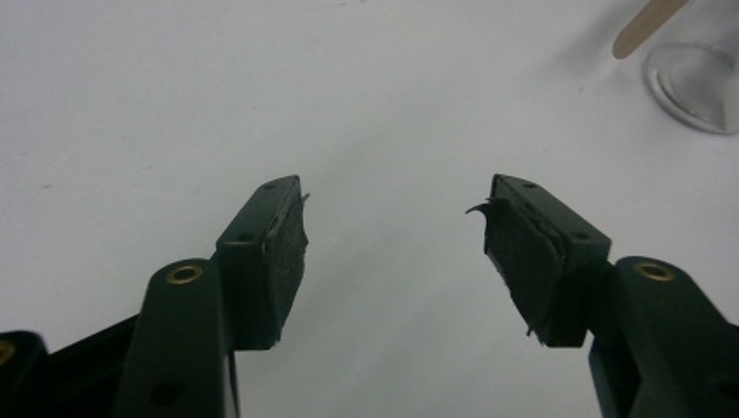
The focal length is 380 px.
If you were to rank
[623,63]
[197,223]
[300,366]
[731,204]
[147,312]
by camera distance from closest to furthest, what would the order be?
[147,312] < [300,366] < [197,223] < [731,204] < [623,63]

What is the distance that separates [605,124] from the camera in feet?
0.77

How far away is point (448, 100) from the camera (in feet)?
0.77

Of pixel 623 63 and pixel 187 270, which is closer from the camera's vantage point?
pixel 187 270

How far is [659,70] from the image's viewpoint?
25.4 cm

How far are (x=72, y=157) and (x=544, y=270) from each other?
239 millimetres

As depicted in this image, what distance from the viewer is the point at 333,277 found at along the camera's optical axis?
0.19 m

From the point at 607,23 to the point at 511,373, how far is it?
0.25m

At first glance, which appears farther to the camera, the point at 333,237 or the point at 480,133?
the point at 480,133

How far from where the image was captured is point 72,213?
19.3cm

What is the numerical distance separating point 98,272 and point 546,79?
28.0cm

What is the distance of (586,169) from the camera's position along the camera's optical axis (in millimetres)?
223

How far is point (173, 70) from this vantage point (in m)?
0.23

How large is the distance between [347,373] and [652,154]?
22.1cm

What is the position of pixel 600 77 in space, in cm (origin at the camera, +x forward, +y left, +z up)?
(24.9, -15.3, 8.7)

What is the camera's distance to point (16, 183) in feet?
0.65

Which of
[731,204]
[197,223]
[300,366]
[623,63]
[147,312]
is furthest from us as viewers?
[623,63]

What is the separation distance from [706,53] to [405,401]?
1.011 ft

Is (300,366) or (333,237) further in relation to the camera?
(333,237)

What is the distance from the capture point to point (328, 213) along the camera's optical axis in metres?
0.20

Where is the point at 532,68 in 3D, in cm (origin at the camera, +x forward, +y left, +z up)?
(24.7, -10.7, 9.2)

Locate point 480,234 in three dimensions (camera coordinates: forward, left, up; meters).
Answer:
(0.204, -0.059, -0.013)
